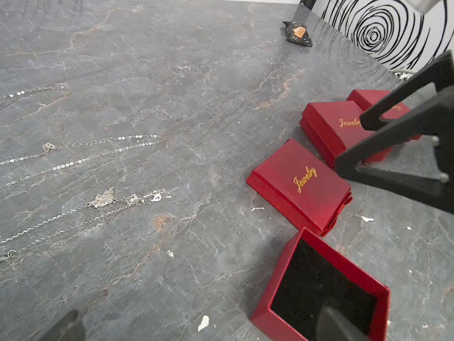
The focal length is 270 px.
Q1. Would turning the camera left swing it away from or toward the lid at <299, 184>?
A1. Away from

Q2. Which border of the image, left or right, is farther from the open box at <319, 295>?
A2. Left

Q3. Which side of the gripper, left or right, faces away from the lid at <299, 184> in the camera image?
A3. Left

